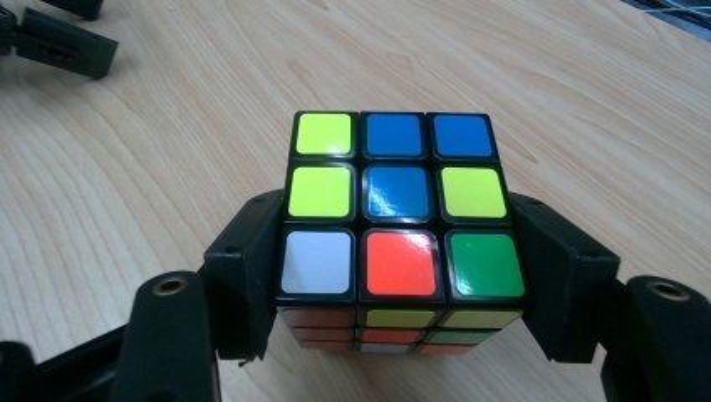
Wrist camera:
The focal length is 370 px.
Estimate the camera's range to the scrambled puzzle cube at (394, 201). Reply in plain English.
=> The camera is 7.9 centimeters from the scrambled puzzle cube at (394, 201).
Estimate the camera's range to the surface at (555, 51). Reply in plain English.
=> The camera is 24.3 centimeters from the surface at (555, 51).
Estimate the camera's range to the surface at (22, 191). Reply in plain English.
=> The camera is 16.7 centimeters from the surface at (22, 191).
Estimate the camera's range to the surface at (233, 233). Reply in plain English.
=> The camera is 6.9 centimeters from the surface at (233, 233).
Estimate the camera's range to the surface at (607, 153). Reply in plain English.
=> The camera is 19.3 centimeters from the surface at (607, 153).
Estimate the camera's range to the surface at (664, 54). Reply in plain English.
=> The camera is 24.5 centimeters from the surface at (664, 54).
